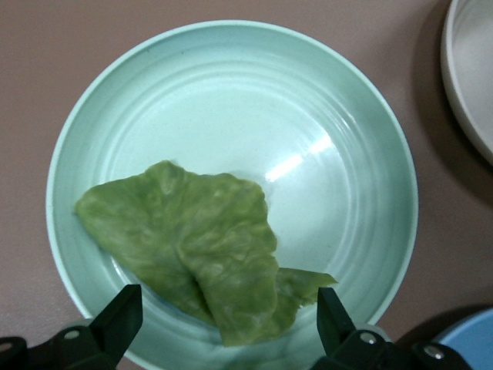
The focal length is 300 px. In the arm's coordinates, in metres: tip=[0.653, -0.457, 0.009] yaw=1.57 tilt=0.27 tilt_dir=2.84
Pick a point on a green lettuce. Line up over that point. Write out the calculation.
Green lettuce: pixel (192, 234)
Where the gripper would land: (230, 301)
Error right in the image ≈ -0.019 m
Error up in the image ≈ 0.036 m
Image right, in the arm's axes = (cos(yaw), sin(yaw)) = (cos(1.57), sin(1.57)) = (0.001, 1.000)
Image up, in the arm's axes = (-sin(yaw), cos(yaw)) = (-1.000, 0.001)
Move = error right × image right + error up × image up = -0.019 × (0.001, 1.000) + 0.036 × (-1.000, 0.001) = (-0.036, -0.019) m
Goal = tip + move = (0.653, -0.457) + (-0.036, -0.019) = (0.617, -0.476) m
Distance to move = √((-0.036)² + (-0.019)²) = 0.041 m
Lined up before moving (within 0.02 m)? 0.041 ≥ 0.02, so no
